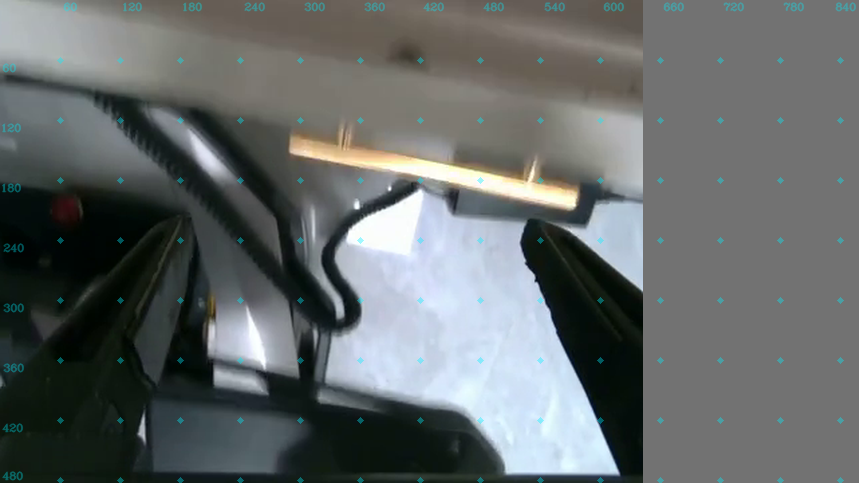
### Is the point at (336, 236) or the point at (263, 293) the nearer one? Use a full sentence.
Between the point at (336, 236) and the point at (263, 293), the one more in the foreground is the point at (263, 293).

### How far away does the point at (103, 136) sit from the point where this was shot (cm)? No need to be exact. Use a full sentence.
The camera is separated from the point at (103, 136) by 46cm.

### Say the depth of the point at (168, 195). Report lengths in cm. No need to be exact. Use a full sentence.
The point at (168, 195) appears at a camera distance of 48cm.

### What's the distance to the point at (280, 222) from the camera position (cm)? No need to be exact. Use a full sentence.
Along the camera's viewing axis, the point at (280, 222) is 47cm out.

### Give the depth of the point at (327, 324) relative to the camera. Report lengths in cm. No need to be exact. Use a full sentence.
The point at (327, 324) sits 51cm from the camera.

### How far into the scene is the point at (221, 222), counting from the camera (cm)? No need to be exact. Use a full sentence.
The scene depth at the point at (221, 222) is 45cm.

